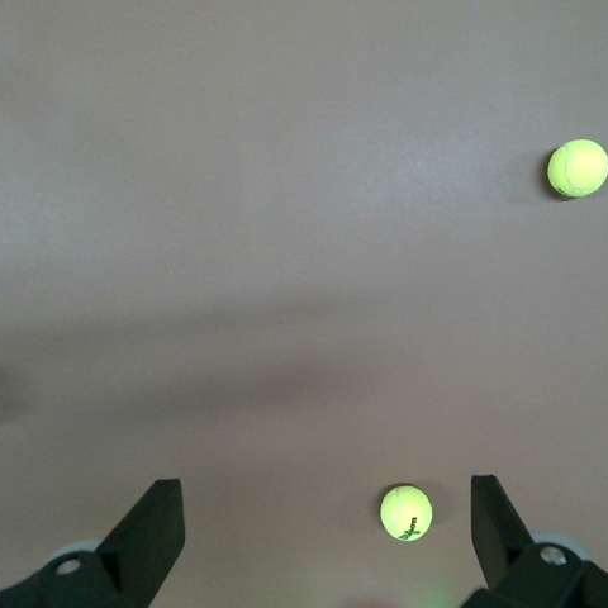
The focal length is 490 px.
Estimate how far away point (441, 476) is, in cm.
68.5
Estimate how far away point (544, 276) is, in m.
0.640
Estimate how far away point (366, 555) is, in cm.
70.4
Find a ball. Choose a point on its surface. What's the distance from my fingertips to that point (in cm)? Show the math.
Where the fingertips would meet: at (327, 484), depth ≈ 16.4 cm
Ball: at (578, 164), depth ≈ 56.3 cm
Forward = object depth − fingertip depth = 56.3 − 16.4 = 39.9 cm
Right of the fingertips ≈ 26.3 cm
Down from the fingertips ≈ -22.4 cm
Straight-line distance = √(forward² + right² + down²) = √(39.9² + 26.3² + (-22.4)²) = 52.8 cm
